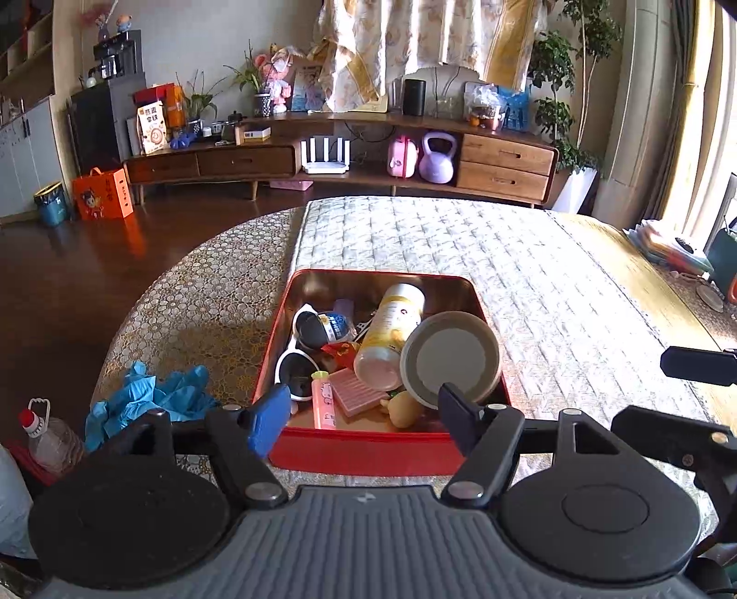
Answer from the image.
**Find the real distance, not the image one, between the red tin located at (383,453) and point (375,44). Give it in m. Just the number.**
1.834

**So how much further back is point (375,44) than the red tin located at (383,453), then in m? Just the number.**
1.161

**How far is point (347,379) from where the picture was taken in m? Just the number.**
0.287

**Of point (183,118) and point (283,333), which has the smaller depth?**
point (283,333)

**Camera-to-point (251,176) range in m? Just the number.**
1.686

